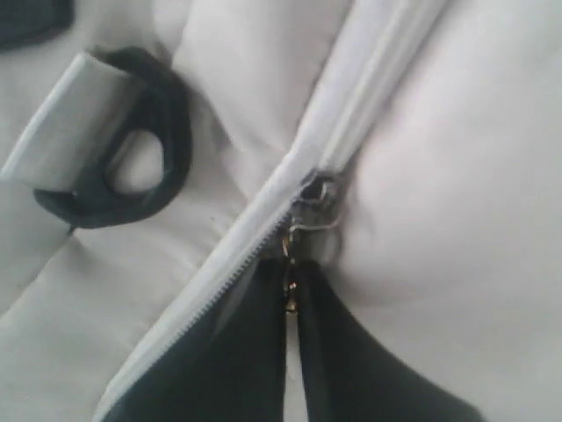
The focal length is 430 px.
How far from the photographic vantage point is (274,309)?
0.094 meters

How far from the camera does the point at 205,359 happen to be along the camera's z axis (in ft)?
0.242

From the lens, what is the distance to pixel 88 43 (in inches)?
4.16

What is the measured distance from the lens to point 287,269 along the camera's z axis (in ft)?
0.375

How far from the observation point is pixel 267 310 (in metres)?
0.092

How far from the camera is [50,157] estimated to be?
0.109 meters

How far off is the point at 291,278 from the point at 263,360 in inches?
1.31

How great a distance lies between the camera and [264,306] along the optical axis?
0.306ft

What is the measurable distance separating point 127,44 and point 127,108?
0.050ft

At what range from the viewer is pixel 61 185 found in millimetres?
116

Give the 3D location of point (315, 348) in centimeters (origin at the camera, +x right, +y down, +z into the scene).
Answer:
(0.7, 2.9, 8.2)

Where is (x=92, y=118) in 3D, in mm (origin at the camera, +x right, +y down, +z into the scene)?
(-46, -18, 107)

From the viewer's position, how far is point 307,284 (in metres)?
0.102

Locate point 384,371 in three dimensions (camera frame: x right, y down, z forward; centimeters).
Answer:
(1.7, 2.9, 7.1)

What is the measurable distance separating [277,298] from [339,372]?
0.029 metres
